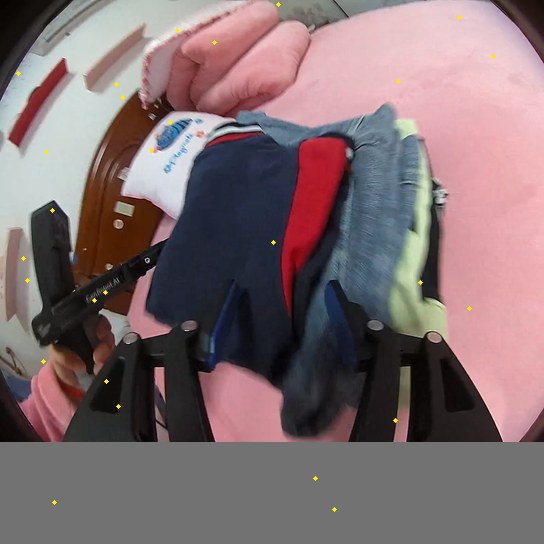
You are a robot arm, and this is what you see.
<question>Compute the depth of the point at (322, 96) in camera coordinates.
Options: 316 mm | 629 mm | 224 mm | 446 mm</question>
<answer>446 mm</answer>
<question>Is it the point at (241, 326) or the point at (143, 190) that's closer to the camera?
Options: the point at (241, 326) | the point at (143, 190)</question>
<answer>the point at (241, 326)</answer>
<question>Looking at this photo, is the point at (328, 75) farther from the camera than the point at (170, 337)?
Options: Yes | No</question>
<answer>Yes</answer>
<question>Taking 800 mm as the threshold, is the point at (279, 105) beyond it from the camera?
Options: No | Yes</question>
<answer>No</answer>
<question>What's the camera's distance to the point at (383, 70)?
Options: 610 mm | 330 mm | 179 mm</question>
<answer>330 mm</answer>
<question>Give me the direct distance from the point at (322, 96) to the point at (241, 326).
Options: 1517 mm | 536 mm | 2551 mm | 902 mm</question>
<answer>536 mm</answer>
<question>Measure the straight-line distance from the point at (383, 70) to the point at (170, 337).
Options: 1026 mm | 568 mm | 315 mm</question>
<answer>568 mm</answer>
